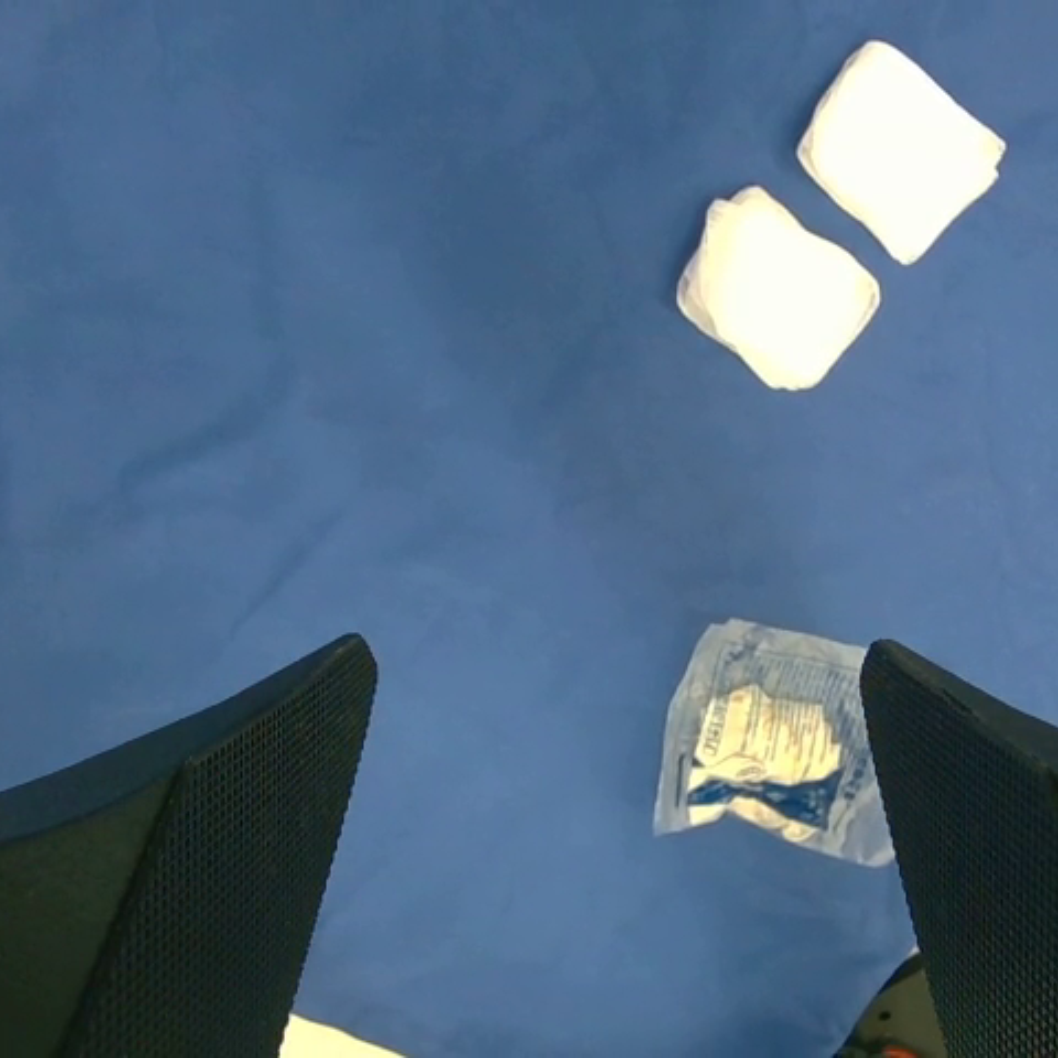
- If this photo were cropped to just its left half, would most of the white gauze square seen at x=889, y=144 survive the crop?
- no
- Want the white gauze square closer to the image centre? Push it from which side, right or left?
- right
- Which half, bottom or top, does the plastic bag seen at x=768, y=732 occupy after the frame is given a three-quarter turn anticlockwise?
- bottom
